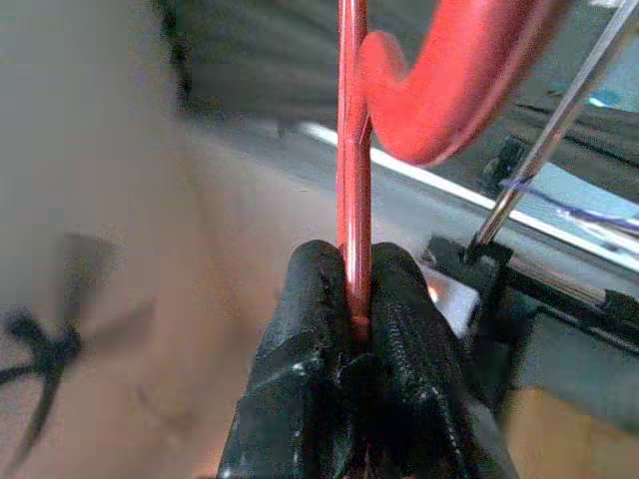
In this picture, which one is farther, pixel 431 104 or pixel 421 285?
pixel 421 285

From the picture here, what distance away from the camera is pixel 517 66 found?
4.8 cm

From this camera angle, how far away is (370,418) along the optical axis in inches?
2.42

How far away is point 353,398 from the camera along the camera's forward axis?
60 millimetres

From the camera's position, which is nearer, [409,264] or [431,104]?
[431,104]

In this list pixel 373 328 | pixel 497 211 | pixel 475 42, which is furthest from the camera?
pixel 497 211

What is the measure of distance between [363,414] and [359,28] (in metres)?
0.072

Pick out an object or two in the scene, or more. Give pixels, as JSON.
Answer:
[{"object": "red hanger", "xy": [352, 151]}]

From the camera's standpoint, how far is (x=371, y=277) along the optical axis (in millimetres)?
76

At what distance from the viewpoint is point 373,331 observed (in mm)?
68

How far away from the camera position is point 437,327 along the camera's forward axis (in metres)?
0.066

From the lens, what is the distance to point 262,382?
0.061 m

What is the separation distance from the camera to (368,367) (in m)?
0.062

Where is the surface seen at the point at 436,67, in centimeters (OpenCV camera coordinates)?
(1.4, -2.1, 5.1)

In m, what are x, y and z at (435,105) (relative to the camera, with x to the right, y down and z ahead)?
(0.015, -0.016, 0.052)
